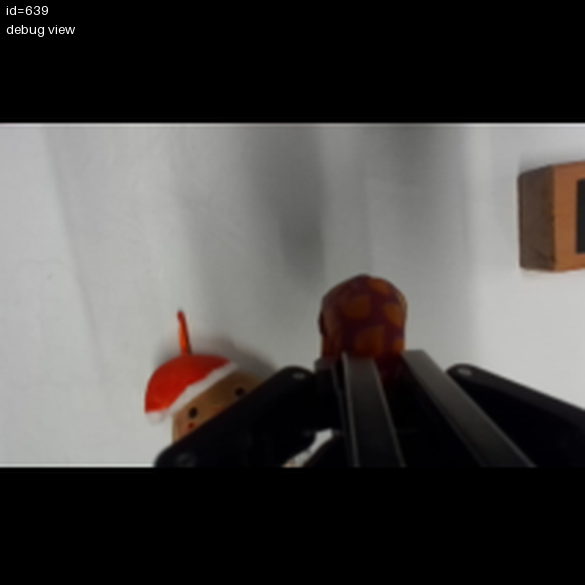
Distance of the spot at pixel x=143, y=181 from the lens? 29.0 cm.
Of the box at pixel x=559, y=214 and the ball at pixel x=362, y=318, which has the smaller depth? The ball.
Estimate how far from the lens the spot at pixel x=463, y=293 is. 31.4 cm.
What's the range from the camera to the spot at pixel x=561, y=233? 27.3 cm.
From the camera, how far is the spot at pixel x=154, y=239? 29.6 cm.
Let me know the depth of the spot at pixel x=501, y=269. 31.3 cm.
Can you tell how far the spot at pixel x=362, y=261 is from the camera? 30.7 cm.
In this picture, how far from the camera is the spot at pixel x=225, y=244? 29.9 cm.
